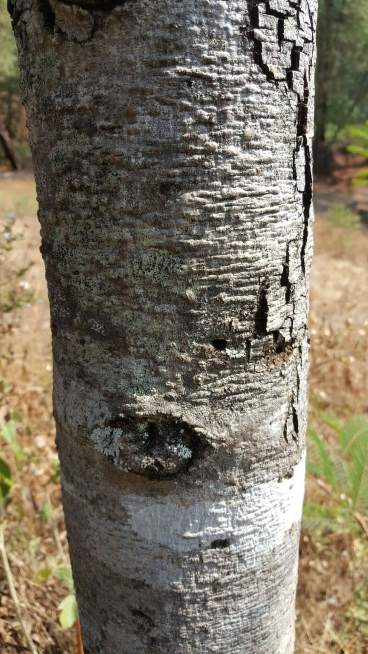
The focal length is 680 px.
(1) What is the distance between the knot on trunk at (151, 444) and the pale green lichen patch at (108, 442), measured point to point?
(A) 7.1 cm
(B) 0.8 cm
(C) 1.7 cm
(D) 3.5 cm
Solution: (D) 3.5 cm
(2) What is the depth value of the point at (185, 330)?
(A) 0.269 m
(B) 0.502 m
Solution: (B) 0.502 m
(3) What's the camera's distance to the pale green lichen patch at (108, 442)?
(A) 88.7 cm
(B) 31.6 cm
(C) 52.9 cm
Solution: (C) 52.9 cm
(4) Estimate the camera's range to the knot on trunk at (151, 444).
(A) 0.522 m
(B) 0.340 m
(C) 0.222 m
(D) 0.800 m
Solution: (A) 0.522 m
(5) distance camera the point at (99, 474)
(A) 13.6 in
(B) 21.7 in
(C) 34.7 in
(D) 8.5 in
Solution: (B) 21.7 in
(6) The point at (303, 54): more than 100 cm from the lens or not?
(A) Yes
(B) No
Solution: (B) No
